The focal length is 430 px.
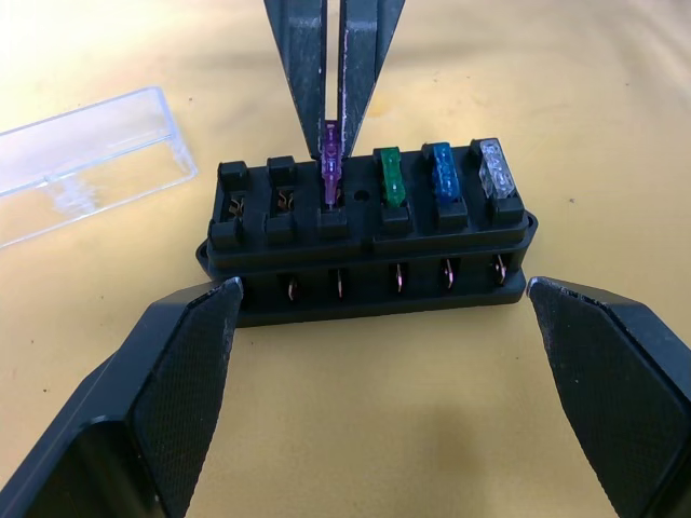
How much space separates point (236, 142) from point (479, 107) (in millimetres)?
110

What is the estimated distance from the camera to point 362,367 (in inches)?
5.07

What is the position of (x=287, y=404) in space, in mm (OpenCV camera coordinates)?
(-17, 42, 122)

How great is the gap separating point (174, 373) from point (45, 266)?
124 mm

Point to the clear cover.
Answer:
[83, 161]

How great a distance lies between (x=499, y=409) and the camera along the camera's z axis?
0.383ft

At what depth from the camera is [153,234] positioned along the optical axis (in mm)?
162

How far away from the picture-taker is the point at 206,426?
7.9 centimetres

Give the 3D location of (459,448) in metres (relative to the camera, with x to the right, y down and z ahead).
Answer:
(0.030, 0.051, 0.112)

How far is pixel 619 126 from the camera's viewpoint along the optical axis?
182mm

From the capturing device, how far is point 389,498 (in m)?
0.107

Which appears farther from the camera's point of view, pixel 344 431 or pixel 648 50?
pixel 648 50

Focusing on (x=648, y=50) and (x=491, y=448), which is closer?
(x=491, y=448)

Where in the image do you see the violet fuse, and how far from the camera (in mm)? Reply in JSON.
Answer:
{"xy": [329, 163], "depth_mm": 125}

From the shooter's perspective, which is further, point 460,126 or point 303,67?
point 460,126

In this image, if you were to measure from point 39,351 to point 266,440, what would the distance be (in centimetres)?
8.3

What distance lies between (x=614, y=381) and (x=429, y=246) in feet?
0.208

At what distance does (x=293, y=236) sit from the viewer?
0.123 m

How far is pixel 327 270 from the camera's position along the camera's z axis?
12.9cm
